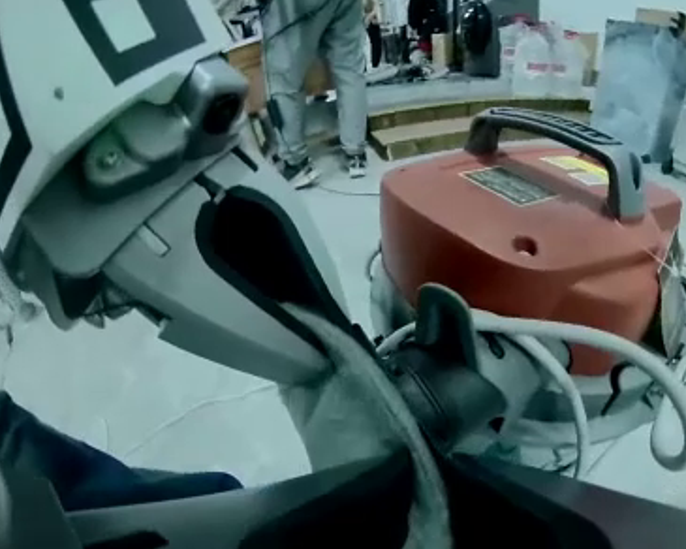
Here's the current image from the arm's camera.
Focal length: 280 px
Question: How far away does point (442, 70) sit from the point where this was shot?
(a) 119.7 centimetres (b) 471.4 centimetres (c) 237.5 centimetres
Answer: (c)

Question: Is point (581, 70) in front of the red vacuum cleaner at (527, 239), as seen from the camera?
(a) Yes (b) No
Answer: (b)

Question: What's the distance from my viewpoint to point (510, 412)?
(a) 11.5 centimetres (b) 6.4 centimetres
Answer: (a)

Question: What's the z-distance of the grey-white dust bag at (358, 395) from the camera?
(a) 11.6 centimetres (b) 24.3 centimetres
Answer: (a)

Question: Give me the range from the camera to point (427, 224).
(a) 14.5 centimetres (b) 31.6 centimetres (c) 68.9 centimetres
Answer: (a)

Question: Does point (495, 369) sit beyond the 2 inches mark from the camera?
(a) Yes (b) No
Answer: (a)

